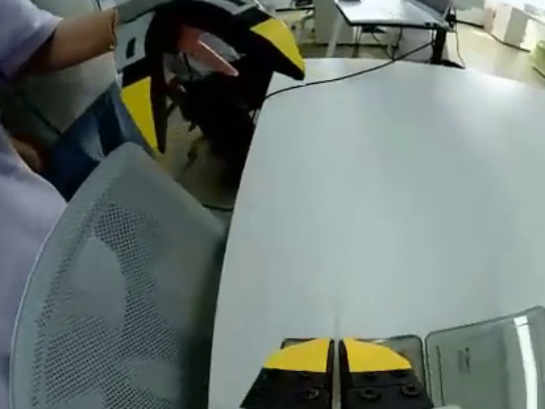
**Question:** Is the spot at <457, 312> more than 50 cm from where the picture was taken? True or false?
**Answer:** False

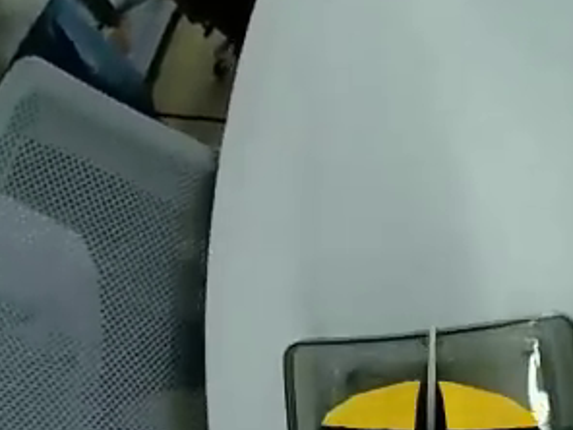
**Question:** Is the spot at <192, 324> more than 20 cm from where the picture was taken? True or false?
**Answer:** True

